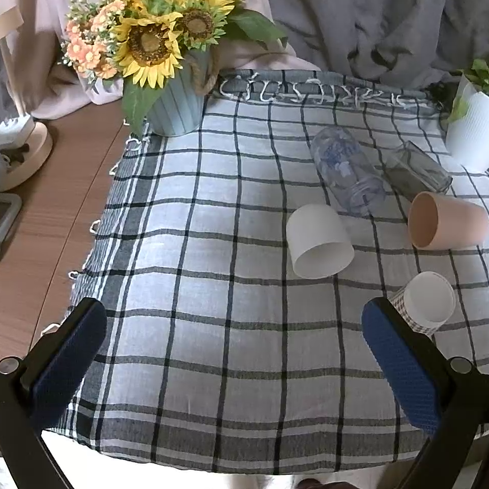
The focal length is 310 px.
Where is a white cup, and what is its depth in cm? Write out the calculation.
Position in the image: (318, 241)
Opposite edges: (287, 248), (347, 233)
Apparent size = √((347 - 287)² + (248 - 233)²) = 62 px
True size ≈ 6.6 cm
Depth = focal length × true size / apparent size = 310 × 6.6 / 62 = 33.0 cm
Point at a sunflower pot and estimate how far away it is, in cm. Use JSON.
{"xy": [172, 104], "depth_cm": 46.3}
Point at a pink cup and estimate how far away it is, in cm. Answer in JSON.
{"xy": [447, 220], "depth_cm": 31.3}
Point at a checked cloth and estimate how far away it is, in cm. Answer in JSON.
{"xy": [218, 354], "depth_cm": 29.6}
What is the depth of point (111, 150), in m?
0.52
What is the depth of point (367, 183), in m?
0.36
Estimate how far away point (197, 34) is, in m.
0.33
